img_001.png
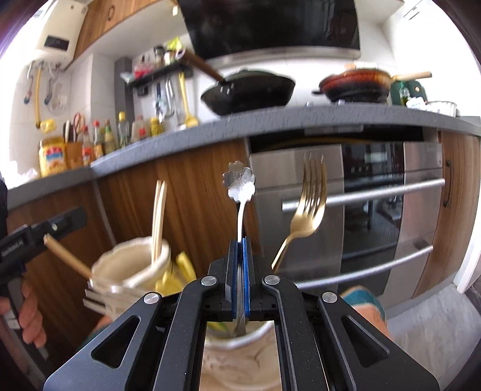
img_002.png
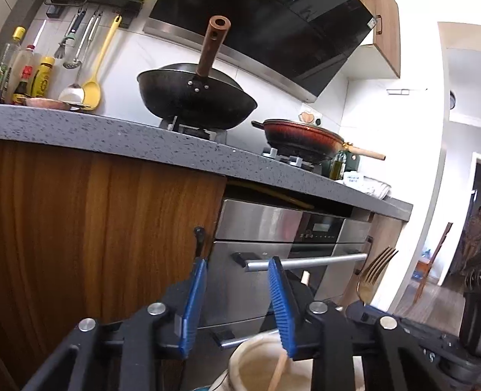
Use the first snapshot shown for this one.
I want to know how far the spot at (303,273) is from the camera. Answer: 43.3 cm
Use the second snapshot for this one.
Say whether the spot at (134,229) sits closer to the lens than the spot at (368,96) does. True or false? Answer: true
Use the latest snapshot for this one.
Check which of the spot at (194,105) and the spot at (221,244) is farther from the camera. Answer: the spot at (194,105)
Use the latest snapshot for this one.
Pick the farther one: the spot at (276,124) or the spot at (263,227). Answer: the spot at (276,124)
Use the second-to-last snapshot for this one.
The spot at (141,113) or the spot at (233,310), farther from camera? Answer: the spot at (141,113)
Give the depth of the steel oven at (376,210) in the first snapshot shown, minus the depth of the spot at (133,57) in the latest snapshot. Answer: -32.3 cm
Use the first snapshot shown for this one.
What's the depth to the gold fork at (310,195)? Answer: 13.0 cm
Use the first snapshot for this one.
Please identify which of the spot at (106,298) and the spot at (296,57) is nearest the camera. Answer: the spot at (106,298)
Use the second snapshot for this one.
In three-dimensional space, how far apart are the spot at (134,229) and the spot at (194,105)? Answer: 33.8 cm
